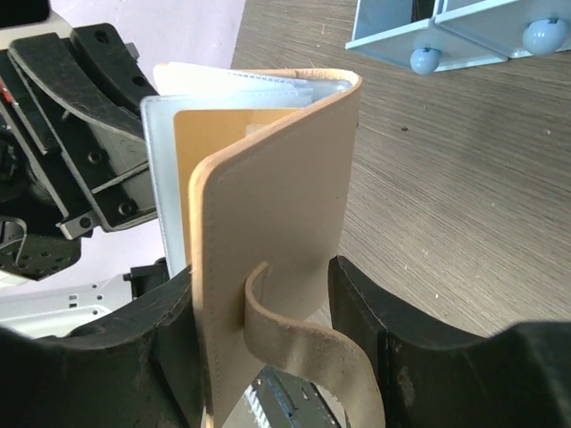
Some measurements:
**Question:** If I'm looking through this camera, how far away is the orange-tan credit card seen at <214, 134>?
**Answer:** 12.9 centimeters.

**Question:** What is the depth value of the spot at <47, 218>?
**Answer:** 28.9 centimeters.

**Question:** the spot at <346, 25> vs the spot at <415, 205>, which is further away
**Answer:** The spot at <346, 25>.

